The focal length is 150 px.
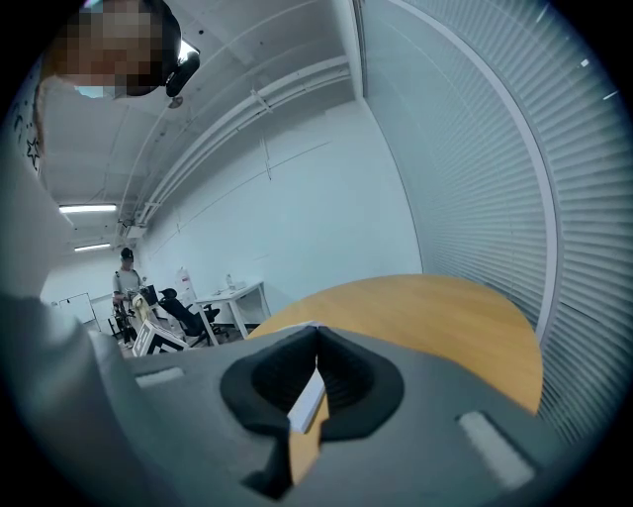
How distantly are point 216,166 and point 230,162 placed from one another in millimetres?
392

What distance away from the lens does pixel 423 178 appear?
2.635 ft

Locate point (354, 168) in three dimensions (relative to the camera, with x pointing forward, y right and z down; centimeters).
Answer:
(155.3, 42.1, -95.1)

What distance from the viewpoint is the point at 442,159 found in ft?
1.792

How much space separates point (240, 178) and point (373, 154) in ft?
6.158

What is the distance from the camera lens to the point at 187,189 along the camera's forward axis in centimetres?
241.8

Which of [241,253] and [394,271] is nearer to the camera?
[394,271]

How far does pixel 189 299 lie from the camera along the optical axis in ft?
8.386

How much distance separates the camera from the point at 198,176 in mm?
2287

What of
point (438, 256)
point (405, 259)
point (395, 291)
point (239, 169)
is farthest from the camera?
point (239, 169)

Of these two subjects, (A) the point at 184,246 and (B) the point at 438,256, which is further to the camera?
(A) the point at 184,246

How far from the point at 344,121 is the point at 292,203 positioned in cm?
126.0

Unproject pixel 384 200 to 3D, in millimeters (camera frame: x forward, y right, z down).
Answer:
(1484, 716, -555)

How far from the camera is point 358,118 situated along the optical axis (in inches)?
57.08

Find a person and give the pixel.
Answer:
(126, 277)

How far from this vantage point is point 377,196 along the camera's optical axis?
1.505 m

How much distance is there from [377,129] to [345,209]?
0.929 meters

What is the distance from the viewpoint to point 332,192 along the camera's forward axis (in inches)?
65.20
